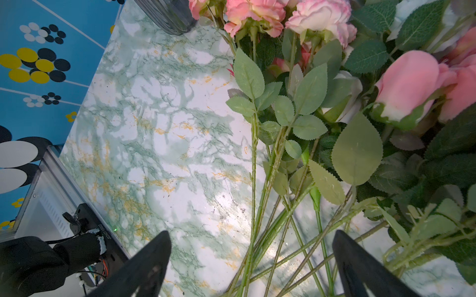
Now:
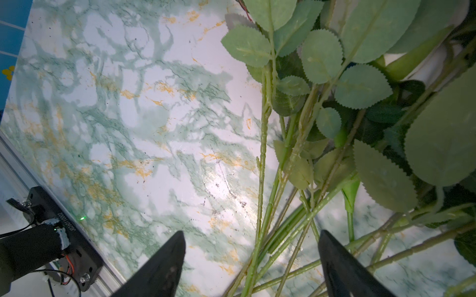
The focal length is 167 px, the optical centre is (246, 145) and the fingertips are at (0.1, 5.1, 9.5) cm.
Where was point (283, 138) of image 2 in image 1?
[269, 159]
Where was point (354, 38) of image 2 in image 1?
[299, 101]
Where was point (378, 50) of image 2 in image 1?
[313, 108]
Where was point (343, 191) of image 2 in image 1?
[311, 196]
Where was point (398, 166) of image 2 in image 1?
[332, 174]
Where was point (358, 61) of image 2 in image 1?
[303, 114]
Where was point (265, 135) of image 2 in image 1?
[254, 157]
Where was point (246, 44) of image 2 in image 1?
[239, 105]
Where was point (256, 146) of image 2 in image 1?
[250, 165]
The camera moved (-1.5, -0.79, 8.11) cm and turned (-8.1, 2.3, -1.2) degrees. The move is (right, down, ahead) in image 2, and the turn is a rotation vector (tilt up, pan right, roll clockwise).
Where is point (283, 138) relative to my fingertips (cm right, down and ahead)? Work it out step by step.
In image 1: (269, 159)
Lens distortion: small
With the camera's turn undone = (269, 159) rotated by (8.1, -2.3, 1.2) degrees = (262, 136)
Shift in x = 262 − 283 = -21 px
Pixels from centre = 262 − 246 = 16 px
Depth = (focal length × move right − pixels from centre × move ahead) / shift = (167 × (-1.5) − 16 × 8.11) / (-21) = (-250.5 − 129.76) / (-21) = -380.26 / (-21) = 18.1 cm
Right of the camera = (x − centre x) × depth / focal length = (283 − 246) × 18.1 / 167 = 4.0 cm
Down from the camera = (y − centre y) × depth / focal length = (138 − 145) × 18.1 / 167 = -0.8 cm
From the fingertips = (right, down, depth) − fingertips = (4.0, -0.8, 18.1) − (0.1, 5.1, 9.5) = (3.9, -5.9, 8.6) cm
Is that point where the fingertips would close? no
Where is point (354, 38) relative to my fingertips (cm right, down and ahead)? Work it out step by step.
In image 1: (299, 101)
Lens distortion: small
With the camera's turn undone = (299, 101) rotated by (8.1, -2.3, 1.2) degrees = (295, 76)
Shift in x = 295 − 354 = -59 px
Pixels from centre = 295 − 246 = 49 px
Depth = (focal length × move right − pixels from centre × move ahead) / shift = (167 × (-1.5) − 49 × 8.11) / (-59) = (-250.5 − 397.39) / (-59) = -647.89 / (-59) = 11.0 cm
Right of the camera ≈ 7.1 cm
Down from the camera ≈ -6.6 cm
From the fingertips = (right, down, depth) − fingertips = (7.1, -6.6, 11.0) − (0.1, 5.1, 9.5) = (7.0, -11.7, 1.5) cm
Is that point where the fingertips would close? no
